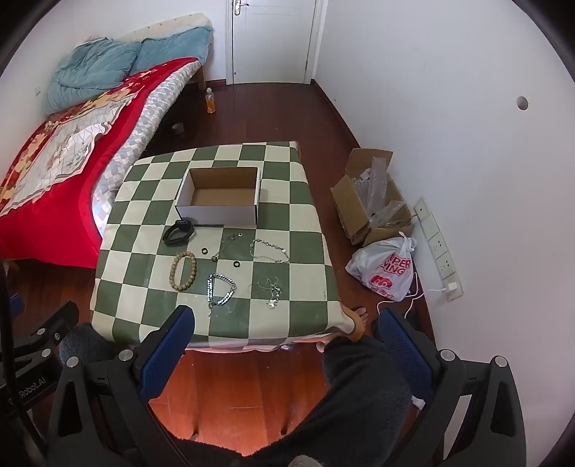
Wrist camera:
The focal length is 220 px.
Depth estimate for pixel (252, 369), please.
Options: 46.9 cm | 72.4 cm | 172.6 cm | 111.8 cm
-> 72.4 cm
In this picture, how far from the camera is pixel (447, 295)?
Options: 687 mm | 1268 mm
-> 687 mm
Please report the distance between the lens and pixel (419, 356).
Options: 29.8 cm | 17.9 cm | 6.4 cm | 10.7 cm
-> 6.4 cm
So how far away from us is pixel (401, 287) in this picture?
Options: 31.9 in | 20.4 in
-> 31.9 in
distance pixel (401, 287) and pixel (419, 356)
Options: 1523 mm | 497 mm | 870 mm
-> 870 mm
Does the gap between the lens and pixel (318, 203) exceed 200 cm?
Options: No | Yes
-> No
